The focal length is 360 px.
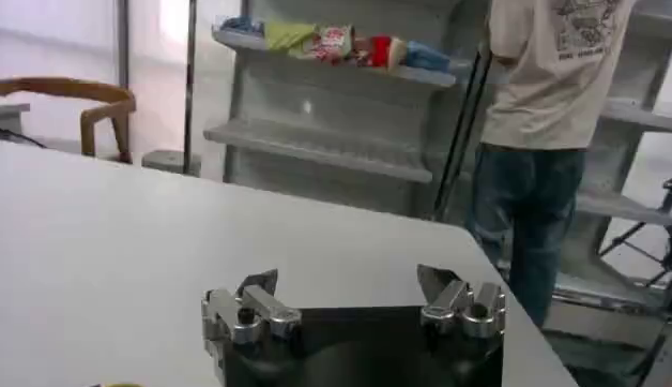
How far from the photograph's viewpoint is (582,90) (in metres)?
1.051

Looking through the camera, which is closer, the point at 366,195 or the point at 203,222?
the point at 203,222

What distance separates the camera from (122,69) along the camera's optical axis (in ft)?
6.337

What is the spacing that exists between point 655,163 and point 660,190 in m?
0.140

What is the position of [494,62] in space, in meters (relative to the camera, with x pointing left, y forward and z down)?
(-0.520, 1.153, -0.426)

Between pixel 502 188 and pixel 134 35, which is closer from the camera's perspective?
pixel 502 188

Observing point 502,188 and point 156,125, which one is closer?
point 502,188

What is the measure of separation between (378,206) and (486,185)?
0.656 meters

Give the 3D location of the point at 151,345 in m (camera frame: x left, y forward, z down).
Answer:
(0.156, 0.297, 0.129)

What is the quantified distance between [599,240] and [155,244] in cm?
198.6

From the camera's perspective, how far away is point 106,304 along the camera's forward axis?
1.091 ft

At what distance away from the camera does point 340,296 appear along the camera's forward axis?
1.343ft

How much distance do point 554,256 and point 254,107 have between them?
1404mm

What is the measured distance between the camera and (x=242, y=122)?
5.306 ft

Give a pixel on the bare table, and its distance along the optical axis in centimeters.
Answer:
(113, 244), 43.1 centimeters

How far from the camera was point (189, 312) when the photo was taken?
0.344 metres

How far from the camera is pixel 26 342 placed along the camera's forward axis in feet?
0.920

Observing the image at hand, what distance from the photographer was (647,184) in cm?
167.0
